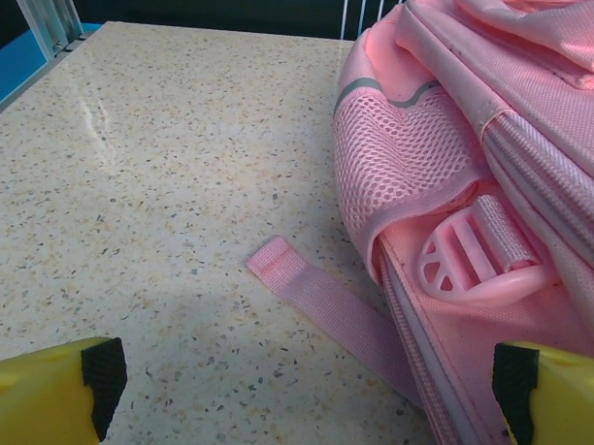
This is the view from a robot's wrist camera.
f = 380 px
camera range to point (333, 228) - 8.7 inches.
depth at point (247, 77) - 13.3 inches.
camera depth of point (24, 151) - 10.2 inches.
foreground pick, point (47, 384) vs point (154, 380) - Point (47, 384).
